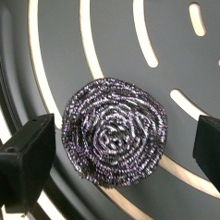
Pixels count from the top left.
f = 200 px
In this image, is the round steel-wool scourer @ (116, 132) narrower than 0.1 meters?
yes
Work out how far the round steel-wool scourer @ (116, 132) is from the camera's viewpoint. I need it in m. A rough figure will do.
0.11 meters
